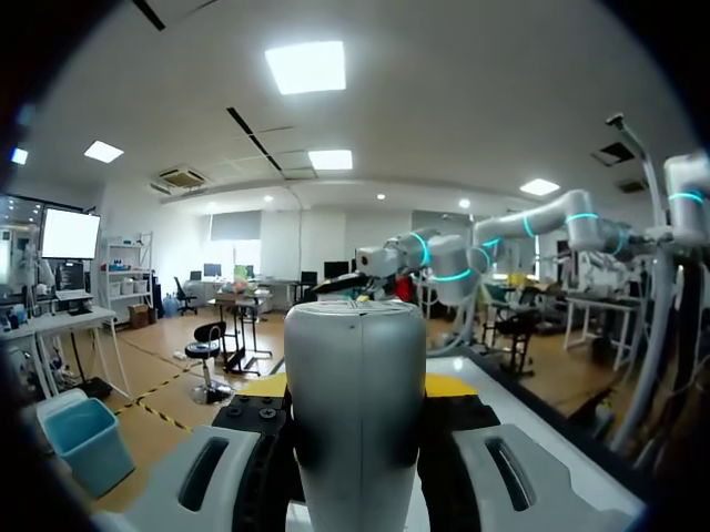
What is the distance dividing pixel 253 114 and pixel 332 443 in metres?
2.665

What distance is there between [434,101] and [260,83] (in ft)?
5.220

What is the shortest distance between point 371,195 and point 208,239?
3.933 metres

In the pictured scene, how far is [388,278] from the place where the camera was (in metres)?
0.555

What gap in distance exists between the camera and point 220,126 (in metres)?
1.877

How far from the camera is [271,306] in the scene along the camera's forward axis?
15.660 ft

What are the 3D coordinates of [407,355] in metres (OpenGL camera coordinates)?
(0.016, -0.027, -0.073)

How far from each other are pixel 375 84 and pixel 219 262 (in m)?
4.842

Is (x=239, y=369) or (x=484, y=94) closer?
(x=484, y=94)

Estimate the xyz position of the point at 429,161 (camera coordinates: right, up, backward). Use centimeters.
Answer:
(101.2, 165.0, -304.3)

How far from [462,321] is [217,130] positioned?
3.416 m

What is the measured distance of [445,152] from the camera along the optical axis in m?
2.715

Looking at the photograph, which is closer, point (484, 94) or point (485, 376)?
point (485, 376)

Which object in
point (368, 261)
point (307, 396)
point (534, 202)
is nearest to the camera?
point (307, 396)

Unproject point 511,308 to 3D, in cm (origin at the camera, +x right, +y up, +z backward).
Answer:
(145.5, -33.1, -190.6)

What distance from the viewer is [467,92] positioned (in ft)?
4.807

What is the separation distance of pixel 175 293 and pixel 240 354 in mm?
3379

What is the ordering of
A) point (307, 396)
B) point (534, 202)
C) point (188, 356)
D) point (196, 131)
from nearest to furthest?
1. point (307, 396)
2. point (188, 356)
3. point (196, 131)
4. point (534, 202)

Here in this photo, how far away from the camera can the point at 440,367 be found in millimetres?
648

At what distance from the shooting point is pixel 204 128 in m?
1.799

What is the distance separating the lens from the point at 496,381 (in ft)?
1.670

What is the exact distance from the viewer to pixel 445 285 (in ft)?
1.858

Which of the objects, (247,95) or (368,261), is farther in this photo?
(247,95)
